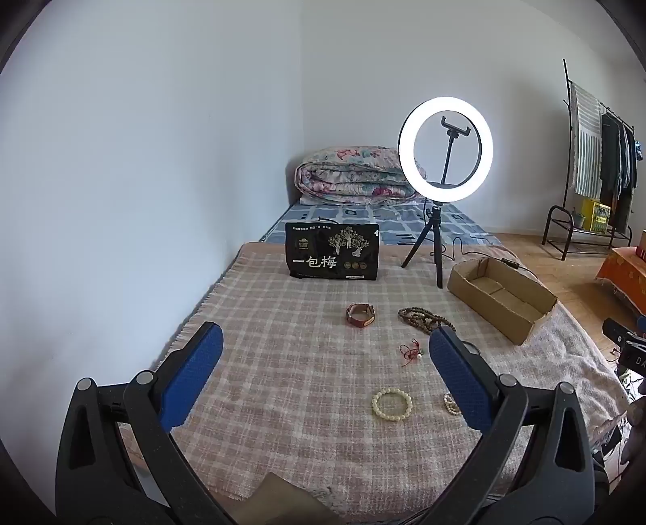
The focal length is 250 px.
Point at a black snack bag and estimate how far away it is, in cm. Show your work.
Pixel: (324, 250)
Edges: (285, 249), (378, 252)
Size in pixels = √((378 - 285)² + (252 - 249)²) = 93 px
Real size ≈ 23.3 cm
Distance from the camera = focal length · real size / size in pixels = 250 · 23.3 / 93 = 62.6 cm
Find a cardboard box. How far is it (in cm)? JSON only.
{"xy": [512, 301], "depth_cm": 48.1}
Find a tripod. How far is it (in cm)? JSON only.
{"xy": [434, 221], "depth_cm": 59.0}
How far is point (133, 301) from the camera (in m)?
0.34
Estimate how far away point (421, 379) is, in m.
0.34
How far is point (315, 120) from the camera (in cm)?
163.6
